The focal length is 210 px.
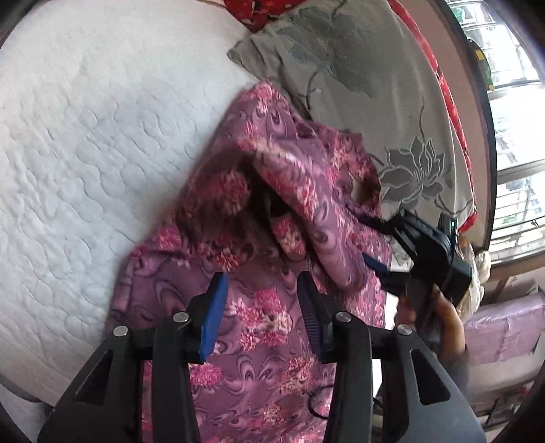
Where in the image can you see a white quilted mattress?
(85, 153)

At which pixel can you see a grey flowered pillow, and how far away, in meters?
(358,85), 0.286 meters

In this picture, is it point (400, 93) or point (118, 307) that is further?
point (400, 93)

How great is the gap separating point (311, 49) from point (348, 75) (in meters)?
0.080

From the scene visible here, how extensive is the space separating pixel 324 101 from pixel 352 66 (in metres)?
0.092

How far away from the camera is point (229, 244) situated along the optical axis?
0.171m

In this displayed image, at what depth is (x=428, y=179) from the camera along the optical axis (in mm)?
385

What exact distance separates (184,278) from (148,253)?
0.105 ft

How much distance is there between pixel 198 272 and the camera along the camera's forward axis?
0.149m

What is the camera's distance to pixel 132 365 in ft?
0.159

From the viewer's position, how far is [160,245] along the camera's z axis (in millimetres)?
131

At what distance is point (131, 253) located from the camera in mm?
117

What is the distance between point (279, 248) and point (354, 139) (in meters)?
0.261

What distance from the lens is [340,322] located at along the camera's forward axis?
0.229 ft

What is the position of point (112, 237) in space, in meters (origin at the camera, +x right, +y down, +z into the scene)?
(-0.100, 0.008, 0.109)

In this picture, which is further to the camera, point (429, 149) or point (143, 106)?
point (429, 149)

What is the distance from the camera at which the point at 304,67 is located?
275mm

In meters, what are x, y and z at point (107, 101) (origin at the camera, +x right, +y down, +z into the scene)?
(-0.129, -0.101, 0.110)

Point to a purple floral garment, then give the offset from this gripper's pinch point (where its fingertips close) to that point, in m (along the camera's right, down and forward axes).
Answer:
[272,238], offset (0.006, -0.022, 0.067)

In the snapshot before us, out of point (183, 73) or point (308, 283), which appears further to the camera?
point (183, 73)
